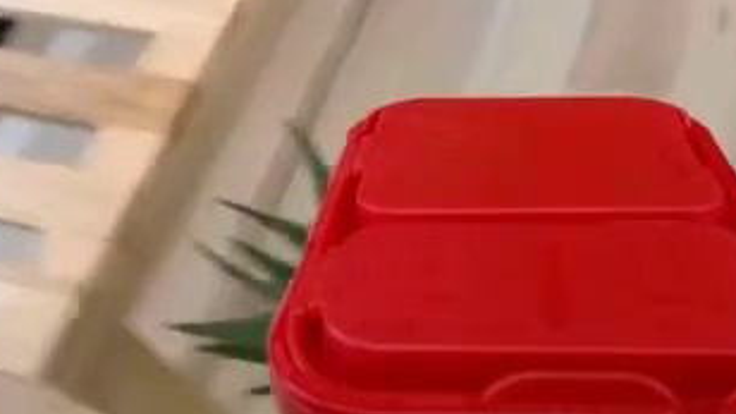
distance from camera to the spot at pixel 634,3 (inches): 16.6
Euclidean distance the spot at pixel 672,183 to the spot at pixel 254,144 (inches): 13.2
depth excess of the spot at pixel 254,144 over the spot at pixel 376,214 (inches): 12.6
measured depth of the spot at pixel 505,341 (inches): 2.4
the spot at pixel 634,3 → the spot at pixel 395,362 length (inches): 15.9
the spot at pixel 672,183 distance from viewpoint (inches): 3.1
estimated 3D distance, the spot at pixel 505,341 to the spot at pixel 627,238 (inches): 0.7
